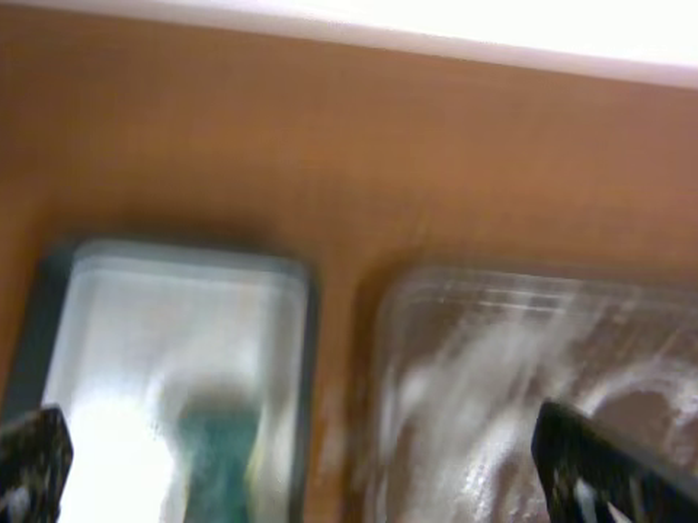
- the spot at x=671, y=179 depth: 42.3 cm.
- the spot at x=639, y=323 depth: 37.7 cm.
- the spot at x=444, y=448 depth: 33.1 cm.
- the spot at x=378, y=347 depth: 34.3 cm.
- the spot at x=679, y=61 depth: 45.4 cm.
- the spot at x=172, y=22 depth: 40.0 cm.
